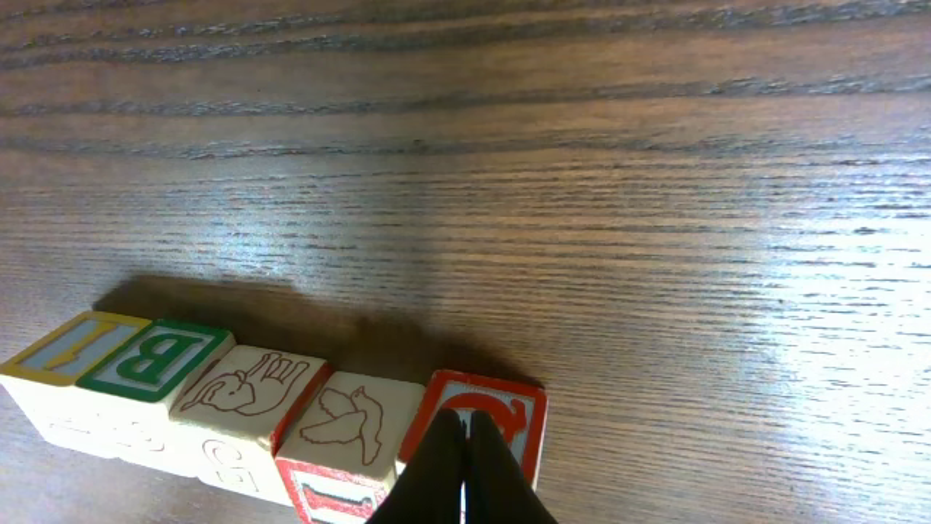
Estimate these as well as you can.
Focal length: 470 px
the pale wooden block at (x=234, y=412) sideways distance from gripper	Left: 5.7 cm
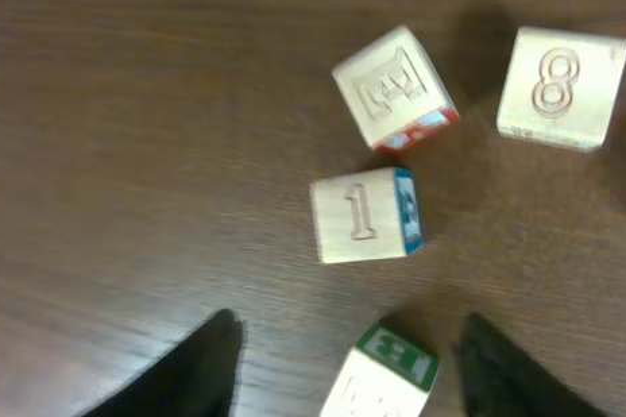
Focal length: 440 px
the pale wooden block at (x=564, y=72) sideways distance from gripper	Right: 6.4 cm
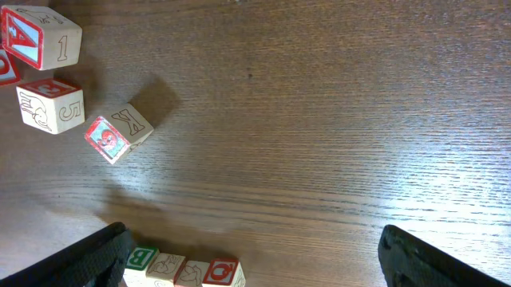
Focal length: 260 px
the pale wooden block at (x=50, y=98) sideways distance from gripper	Left: 14.6 cm
